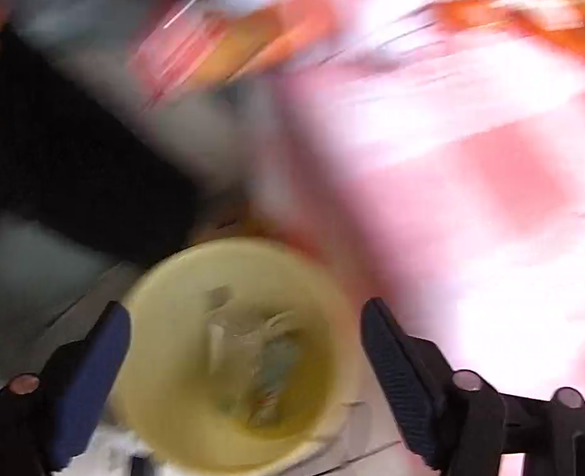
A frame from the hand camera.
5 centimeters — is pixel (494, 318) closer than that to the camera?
No
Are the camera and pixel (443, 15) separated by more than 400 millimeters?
No
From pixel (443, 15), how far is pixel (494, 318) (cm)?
18.8 centimeters
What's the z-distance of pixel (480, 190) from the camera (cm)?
14.8 centimeters
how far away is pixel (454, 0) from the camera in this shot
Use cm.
21.0 centimeters
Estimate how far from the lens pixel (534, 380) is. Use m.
0.111 meters
